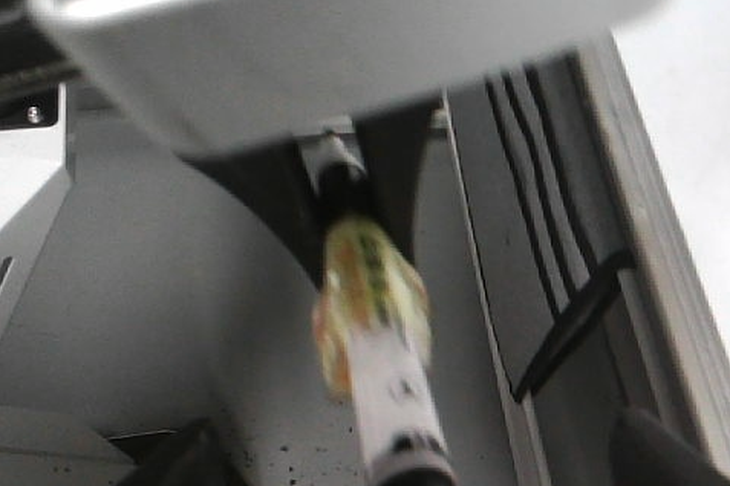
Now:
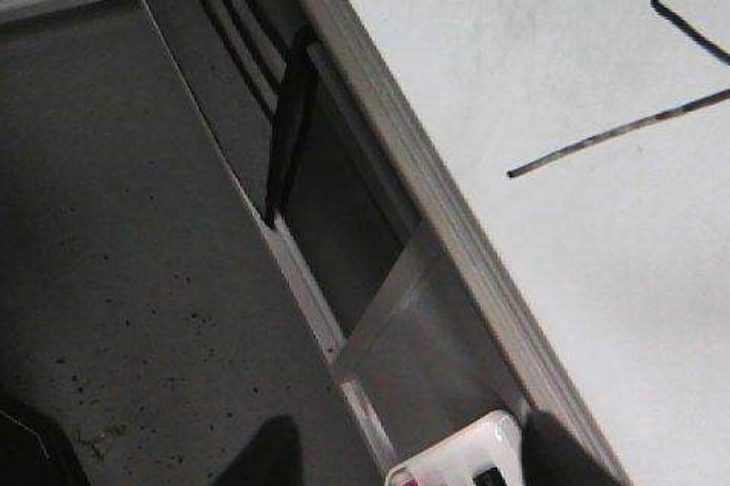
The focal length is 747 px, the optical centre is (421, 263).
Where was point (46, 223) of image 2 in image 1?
[310, 316]
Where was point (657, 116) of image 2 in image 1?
out of view
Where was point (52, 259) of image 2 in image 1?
[306, 350]
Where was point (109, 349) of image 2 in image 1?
[328, 450]
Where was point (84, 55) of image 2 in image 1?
hidden
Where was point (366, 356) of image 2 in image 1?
out of view
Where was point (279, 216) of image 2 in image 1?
[528, 396]
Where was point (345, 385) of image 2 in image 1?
out of view
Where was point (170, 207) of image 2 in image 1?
hidden
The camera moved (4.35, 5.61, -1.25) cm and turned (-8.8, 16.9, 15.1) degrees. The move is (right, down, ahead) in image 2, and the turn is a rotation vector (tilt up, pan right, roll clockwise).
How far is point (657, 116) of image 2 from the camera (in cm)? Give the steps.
Same point in image 1: out of view, so can't triangulate
Depth by eye ~ 26.9 cm
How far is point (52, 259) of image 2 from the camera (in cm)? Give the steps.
Same point in image 1: (306, 350)
Lens distortion: small
With the camera's turn undone = (306, 350) rotated by (8.8, -16.9, -15.1) degrees = (81, 298)
Shift in y = 298 - 259 = 39 px
Pixels from centre = 298 - 263 = 35 px
Depth = (focal length * move down - pixels from centre * move ahead) / shift = (747 * 5.61 - 35 * (-1.25)) / 39 = (4190.67 - (-43.75)) / 39 = 4234.42 / 39 = 108.6 cm
